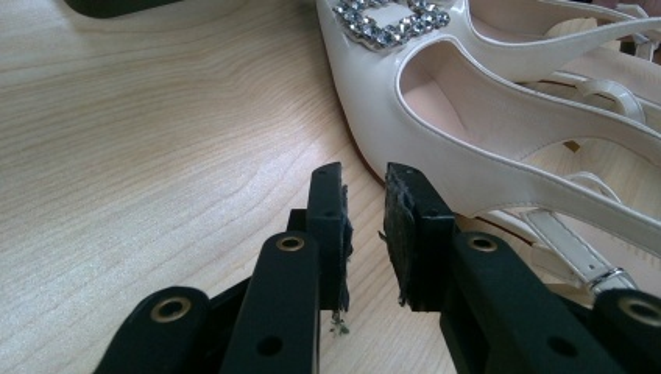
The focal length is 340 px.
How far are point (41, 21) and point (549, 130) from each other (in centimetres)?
23.0

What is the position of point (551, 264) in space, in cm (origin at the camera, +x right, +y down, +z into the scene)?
(7.6, 2.7, 11.6)

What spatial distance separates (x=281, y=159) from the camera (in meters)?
0.158

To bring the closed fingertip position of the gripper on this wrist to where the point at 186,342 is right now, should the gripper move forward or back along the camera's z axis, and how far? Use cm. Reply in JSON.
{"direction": "back", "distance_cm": 6.1}

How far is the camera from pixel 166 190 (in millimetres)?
132

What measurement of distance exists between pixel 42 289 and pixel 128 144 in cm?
5.7

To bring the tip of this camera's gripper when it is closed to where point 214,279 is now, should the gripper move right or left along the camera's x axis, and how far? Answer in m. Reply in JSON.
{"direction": "left", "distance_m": 0.053}

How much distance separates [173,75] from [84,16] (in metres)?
0.044

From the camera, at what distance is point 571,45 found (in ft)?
0.598

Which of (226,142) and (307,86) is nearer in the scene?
(226,142)

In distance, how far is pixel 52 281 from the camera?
0.107 metres

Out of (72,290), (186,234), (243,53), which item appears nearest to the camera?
(72,290)

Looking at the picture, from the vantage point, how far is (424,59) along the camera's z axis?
193mm

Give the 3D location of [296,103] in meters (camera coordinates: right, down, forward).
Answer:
(-0.017, -0.043, 0.175)

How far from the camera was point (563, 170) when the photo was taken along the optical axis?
0.809 ft

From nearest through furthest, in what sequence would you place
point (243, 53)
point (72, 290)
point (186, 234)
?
point (72, 290) → point (186, 234) → point (243, 53)

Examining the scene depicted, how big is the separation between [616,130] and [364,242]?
0.116 m

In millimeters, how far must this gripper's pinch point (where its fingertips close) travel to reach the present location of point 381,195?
61

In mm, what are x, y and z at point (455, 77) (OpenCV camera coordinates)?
(70, -62, 188)

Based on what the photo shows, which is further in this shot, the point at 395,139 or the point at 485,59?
the point at 485,59

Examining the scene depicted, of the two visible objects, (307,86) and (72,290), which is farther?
(307,86)

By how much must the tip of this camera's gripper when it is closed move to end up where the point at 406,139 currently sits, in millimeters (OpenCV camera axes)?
(24, -29, 37)

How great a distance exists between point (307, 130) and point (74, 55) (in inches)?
4.06

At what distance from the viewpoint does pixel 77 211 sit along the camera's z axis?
4.63 inches

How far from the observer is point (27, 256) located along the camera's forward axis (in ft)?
0.353

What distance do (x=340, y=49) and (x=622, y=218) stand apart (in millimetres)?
134

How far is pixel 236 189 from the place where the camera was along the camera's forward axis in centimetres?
14.4
